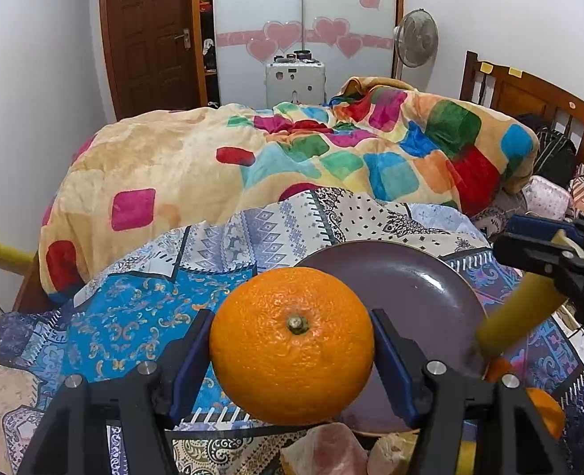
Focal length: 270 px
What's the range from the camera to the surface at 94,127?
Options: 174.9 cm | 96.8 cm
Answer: 174.9 cm
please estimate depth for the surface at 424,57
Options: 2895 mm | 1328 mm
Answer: 1328 mm
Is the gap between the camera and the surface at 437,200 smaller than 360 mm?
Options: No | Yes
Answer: No
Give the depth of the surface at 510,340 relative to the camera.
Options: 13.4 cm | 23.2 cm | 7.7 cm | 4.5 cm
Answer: 13.4 cm
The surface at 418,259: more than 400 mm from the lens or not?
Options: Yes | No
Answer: No
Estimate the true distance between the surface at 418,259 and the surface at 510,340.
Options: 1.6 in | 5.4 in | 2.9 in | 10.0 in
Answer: 5.4 in
